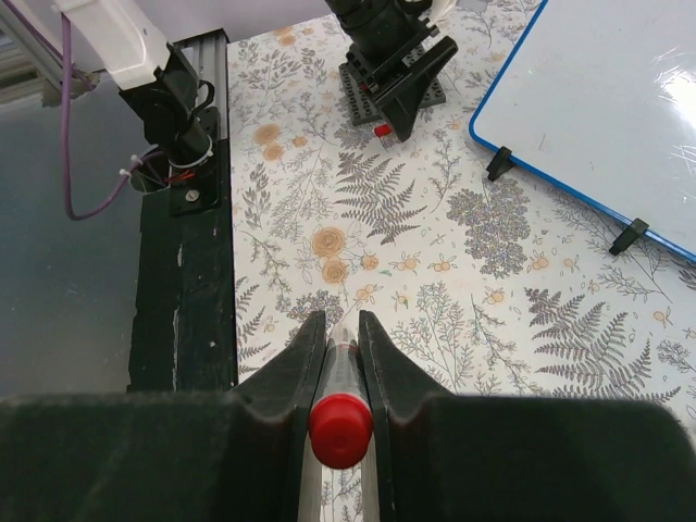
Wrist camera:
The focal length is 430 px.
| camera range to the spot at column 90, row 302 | 51.3 centimeters |
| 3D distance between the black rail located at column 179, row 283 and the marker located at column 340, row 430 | 47.5 centimeters |
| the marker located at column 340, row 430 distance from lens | 6.9 centimeters |
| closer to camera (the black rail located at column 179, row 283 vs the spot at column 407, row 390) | the spot at column 407, row 390 |
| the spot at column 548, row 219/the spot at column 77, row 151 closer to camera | the spot at column 548, row 219 |
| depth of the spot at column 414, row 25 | 41.5 centimeters |
